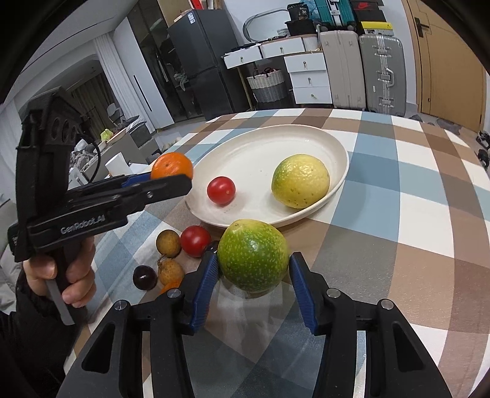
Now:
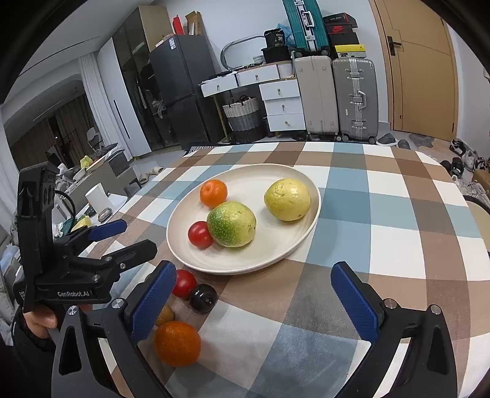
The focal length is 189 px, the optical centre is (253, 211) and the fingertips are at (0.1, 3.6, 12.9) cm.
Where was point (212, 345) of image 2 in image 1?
[221, 309]
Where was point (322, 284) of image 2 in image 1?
[348, 249]
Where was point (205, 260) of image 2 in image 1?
[223, 217]
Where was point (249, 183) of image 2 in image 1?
[274, 144]
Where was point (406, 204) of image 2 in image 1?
[435, 178]
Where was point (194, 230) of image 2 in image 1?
[214, 185]
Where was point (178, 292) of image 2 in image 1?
[191, 249]
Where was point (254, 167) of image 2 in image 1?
[279, 128]
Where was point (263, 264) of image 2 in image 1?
[283, 222]
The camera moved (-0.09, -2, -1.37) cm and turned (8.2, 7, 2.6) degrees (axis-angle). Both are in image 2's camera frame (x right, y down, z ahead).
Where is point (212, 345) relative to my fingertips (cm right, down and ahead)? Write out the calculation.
In image 1: (221, 309)
Lens distortion: too large to triangulate
Estimated depth ~ 14.1 cm
Right of the camera ~ -3.9 cm
Down from the camera ~ 12.5 cm
Offset = (right, down, depth) - fingertips = (-3.9, 12.5, 14.1) - (0.1, 3.6, 12.9) = (-4.0, 8.9, 1.2) cm
Between the fingers? no
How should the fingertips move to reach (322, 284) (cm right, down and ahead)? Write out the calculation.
In image 1: (348, 249)
Lens distortion: too large to triangulate
Estimated depth ~ 16.7 cm
Right of the camera ~ 6.7 cm
Down from the camera ~ 7.2 cm
Offset = (right, down, depth) - fingertips = (6.7, 7.2, 16.7) - (0.1, 3.6, 12.9) = (6.6, 3.6, 3.8) cm
Between the fingers? no
